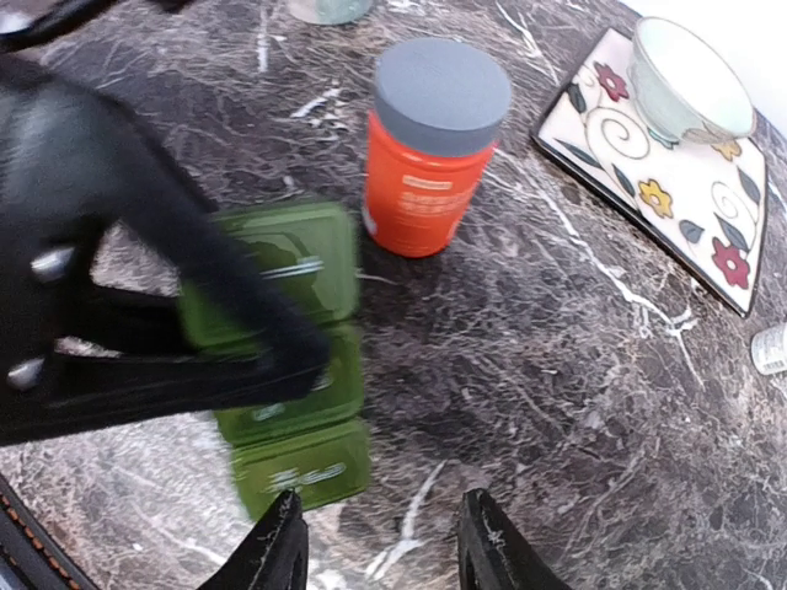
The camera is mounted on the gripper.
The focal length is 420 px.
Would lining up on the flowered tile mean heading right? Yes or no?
Yes
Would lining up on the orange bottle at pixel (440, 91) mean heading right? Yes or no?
Yes
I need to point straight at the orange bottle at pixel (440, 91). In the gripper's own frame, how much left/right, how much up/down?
Right 0.020 m and up 0.094 m
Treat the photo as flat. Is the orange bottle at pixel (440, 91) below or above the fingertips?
Above
